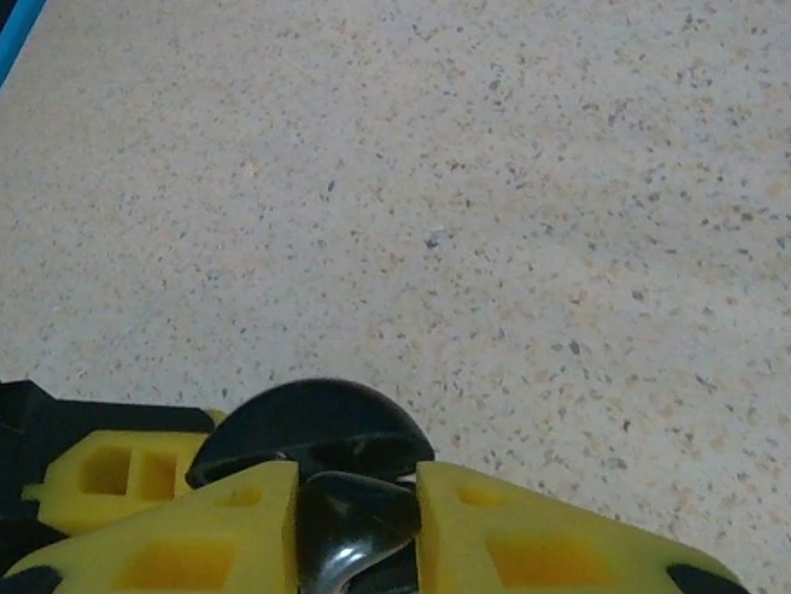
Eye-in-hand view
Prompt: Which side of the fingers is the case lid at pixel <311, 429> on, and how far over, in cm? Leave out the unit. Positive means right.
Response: -0.8

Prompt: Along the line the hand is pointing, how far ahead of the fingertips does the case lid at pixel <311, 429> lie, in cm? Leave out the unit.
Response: 2.4

